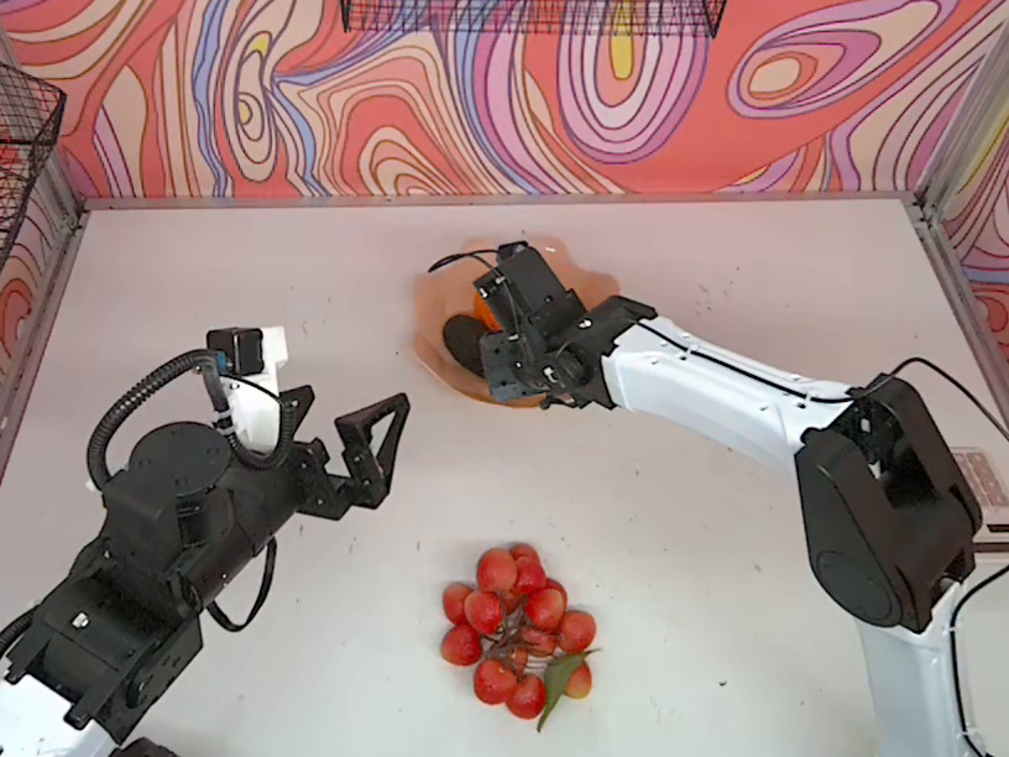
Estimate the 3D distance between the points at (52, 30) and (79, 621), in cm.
79.3
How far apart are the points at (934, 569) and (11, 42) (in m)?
1.079
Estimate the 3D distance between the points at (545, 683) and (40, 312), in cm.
78.9
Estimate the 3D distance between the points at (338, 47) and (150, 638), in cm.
77.3
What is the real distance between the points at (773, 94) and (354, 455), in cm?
80.7
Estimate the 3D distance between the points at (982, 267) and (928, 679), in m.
0.772
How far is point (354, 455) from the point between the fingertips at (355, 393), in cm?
10.2
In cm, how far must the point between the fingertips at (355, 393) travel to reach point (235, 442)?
13.0
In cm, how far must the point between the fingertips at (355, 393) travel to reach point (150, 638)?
25.1
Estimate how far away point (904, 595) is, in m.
0.524
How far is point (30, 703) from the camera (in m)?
0.487
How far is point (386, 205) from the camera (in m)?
1.277
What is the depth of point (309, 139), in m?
1.210
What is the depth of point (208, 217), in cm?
127.2
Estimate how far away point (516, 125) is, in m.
1.197
